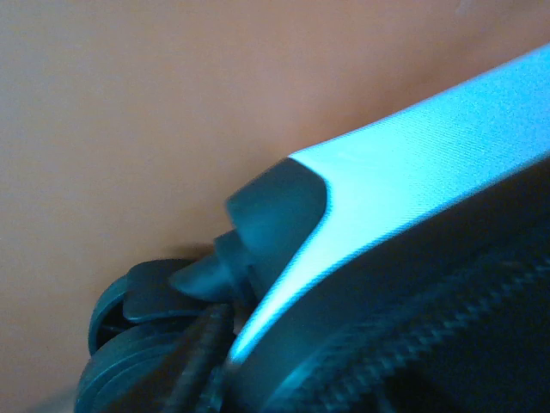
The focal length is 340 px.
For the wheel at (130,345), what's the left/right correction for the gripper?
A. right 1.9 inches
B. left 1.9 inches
B

